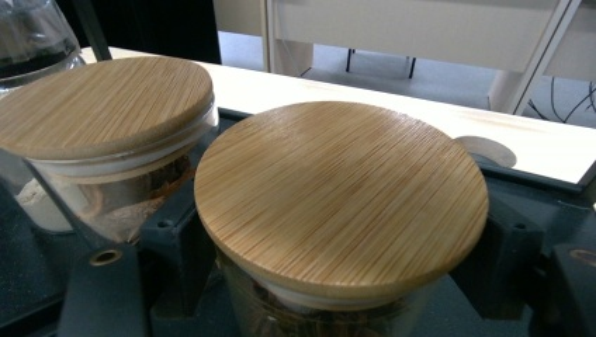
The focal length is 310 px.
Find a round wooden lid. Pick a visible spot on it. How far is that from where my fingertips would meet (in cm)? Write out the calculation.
Where the fingertips would meet: at (321, 186), depth ≈ 11.2 cm
Round wooden lid: at (340, 190), depth ≈ 5.7 cm
Forward = object depth − fingertip depth = 5.7 − 11.2 = -5.5 cm
Right of the fingertips ≈ -0.1 cm
Down from the fingertips ≈ -0.2 cm
Distance = √(forward² + right² + down²) = √((-5.5)² + (-0.1)² + (-0.2)²) = 5.5 cm
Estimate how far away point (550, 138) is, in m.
0.267
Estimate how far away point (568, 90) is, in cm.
182.0
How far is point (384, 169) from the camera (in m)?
0.062
